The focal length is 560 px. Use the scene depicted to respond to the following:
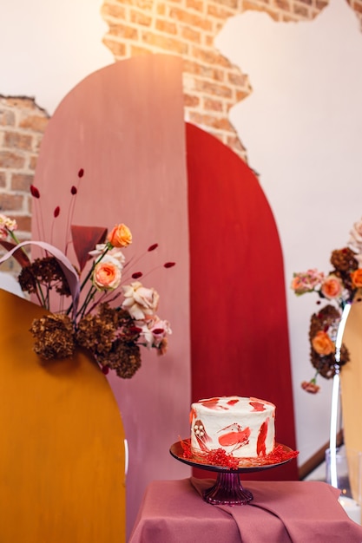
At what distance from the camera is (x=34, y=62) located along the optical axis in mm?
2051

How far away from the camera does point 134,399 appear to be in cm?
196

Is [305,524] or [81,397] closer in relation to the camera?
[305,524]

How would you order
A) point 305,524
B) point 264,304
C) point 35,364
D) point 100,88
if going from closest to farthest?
point 305,524, point 35,364, point 100,88, point 264,304

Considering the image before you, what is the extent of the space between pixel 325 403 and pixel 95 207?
4.53 feet

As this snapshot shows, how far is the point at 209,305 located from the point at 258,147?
2.60 ft

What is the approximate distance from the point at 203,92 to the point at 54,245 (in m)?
1.05

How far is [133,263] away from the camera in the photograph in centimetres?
200

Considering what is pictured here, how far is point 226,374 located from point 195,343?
0.19 metres

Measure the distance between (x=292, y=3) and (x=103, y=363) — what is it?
2050mm

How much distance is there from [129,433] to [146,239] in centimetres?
68

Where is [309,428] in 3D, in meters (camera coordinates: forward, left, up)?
(2.46, -0.56, -0.69)

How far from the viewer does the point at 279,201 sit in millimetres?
2553

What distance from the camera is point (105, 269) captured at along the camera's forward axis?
149 centimetres

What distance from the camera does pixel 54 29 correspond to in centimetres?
212

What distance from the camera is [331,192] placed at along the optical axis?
263 centimetres

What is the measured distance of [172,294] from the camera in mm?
2074

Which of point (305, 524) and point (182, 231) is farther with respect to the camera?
point (182, 231)

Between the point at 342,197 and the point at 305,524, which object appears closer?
the point at 305,524

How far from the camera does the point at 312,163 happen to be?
8.60 feet

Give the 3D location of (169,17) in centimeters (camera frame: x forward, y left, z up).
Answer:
(238, 5, 108)

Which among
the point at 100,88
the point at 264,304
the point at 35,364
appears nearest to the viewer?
the point at 35,364

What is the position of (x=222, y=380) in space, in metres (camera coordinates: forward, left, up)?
(2.23, -0.17, -0.43)
